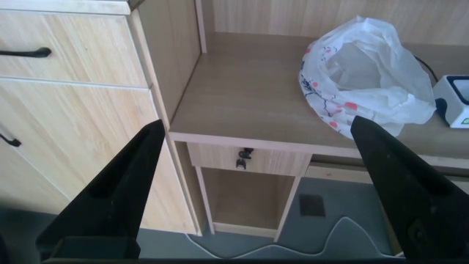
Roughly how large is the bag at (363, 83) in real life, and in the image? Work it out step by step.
Real span ≈ 28.3 cm
Edges: (327, 32), (399, 133)
Span in the image = √((399 − 327)² + (133 − 32)²) = 124 px
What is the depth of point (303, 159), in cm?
53.9
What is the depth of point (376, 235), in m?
1.01
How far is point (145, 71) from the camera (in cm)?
39.9
